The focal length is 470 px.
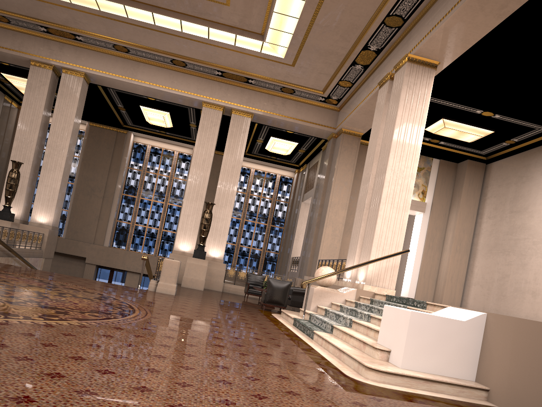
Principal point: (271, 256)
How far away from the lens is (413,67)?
34.5 ft

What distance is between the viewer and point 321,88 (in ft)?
51.1

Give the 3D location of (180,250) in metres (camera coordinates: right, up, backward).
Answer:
(-3.13, 0.23, -16.10)

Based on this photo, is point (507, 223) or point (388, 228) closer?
point (388, 228)

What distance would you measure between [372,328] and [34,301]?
4582mm

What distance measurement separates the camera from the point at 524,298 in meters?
13.6

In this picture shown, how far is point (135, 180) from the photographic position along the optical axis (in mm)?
23080

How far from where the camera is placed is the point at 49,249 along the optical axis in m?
15.7

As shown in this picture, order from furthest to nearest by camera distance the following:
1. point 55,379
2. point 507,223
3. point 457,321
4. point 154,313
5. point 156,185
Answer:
1. point 156,185
2. point 507,223
3. point 154,313
4. point 457,321
5. point 55,379

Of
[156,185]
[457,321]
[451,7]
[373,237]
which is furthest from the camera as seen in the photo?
[156,185]

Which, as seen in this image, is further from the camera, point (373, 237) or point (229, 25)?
point (229, 25)

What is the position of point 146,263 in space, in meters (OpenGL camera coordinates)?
(-3.03, -0.16, -11.33)

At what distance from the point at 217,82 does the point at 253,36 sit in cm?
338

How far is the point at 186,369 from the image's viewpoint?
153 inches

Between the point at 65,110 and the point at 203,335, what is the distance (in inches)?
510

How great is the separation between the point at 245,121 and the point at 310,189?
5.09 m

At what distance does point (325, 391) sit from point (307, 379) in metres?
0.38

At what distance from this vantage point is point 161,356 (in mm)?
4196

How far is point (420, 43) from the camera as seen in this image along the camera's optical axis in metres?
10.1

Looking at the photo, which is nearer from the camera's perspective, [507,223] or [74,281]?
[74,281]

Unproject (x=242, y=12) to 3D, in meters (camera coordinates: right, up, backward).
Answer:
(-0.75, 6.35, -12.12)

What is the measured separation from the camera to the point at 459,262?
16.7 m

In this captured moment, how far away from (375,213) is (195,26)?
752 cm
